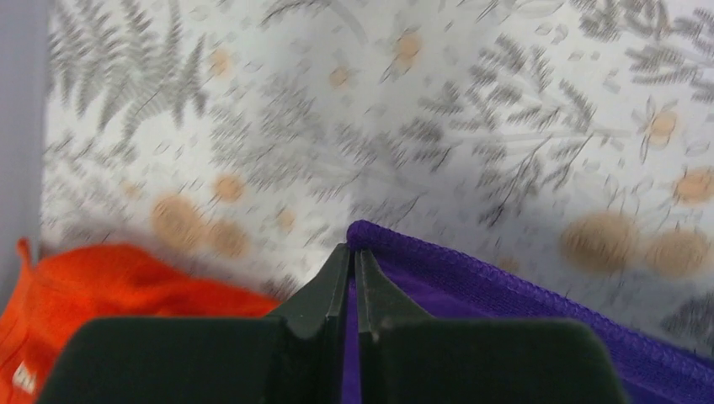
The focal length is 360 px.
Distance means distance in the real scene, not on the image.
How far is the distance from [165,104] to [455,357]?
0.861 feet

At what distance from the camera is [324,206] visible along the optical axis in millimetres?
237

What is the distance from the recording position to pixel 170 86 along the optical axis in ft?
0.77

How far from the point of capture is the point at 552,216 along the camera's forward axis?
0.21 m

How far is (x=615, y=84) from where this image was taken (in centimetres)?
18.4

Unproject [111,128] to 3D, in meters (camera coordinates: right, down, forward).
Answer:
(-0.175, -0.055, 0.254)

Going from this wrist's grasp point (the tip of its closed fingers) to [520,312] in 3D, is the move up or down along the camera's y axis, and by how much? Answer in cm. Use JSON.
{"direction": "down", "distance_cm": 2.8}

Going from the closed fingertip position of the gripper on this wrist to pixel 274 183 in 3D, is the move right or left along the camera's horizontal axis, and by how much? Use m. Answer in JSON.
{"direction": "left", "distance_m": 0.053}

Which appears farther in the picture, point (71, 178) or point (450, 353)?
point (71, 178)

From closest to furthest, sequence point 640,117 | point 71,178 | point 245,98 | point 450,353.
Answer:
point 450,353, point 640,117, point 245,98, point 71,178

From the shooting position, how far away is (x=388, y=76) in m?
0.21

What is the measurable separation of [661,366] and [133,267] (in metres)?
0.31

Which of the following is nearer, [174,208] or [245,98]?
[245,98]

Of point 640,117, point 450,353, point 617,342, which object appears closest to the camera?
point 450,353

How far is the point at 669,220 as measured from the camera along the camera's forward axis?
0.646 ft

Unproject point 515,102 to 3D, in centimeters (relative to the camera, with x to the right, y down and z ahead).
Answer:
(8.6, -5.6, 19.6)

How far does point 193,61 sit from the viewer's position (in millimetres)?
228

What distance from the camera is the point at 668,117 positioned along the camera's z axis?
0.602 ft

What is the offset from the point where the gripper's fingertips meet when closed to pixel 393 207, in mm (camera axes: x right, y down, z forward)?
(25, -18, 78)

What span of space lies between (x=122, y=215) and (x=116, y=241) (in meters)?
0.03

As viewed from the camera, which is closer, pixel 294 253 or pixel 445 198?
pixel 445 198

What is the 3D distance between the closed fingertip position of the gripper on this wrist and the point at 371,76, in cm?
11.1

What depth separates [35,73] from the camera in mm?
254

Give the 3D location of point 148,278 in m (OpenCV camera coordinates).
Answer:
(-0.143, 0.049, 0.244)

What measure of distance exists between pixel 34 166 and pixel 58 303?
4.27 inches

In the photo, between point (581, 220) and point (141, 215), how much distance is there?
298 millimetres

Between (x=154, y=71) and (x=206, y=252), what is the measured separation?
0.13m
